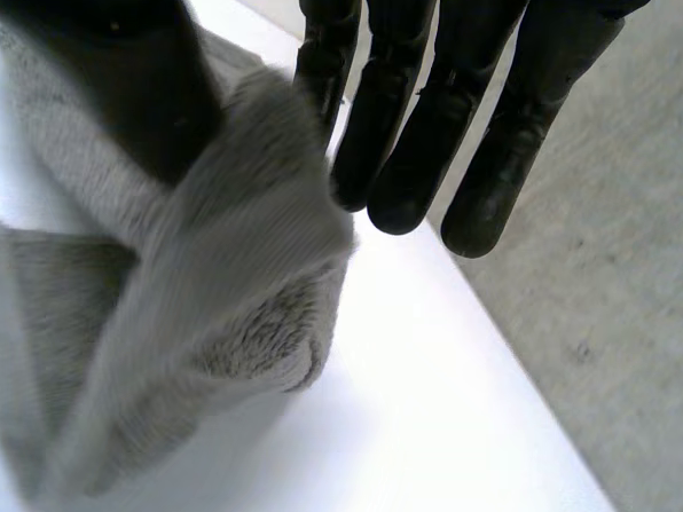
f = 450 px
What is the Euclidean distance between pixel (543, 218) and pixel (391, 261)? (Unit: inches) No need to be exact.
About 9in.
Find the real distance, not the image one, between pixel (511, 359) and pixel (605, 62). (Unit: inches) No need to be exact.
About 16in.
I'm trying to figure out if pixel (381, 441) or pixel (391, 261) is closer to the camera. Which?
Pixel (381, 441).
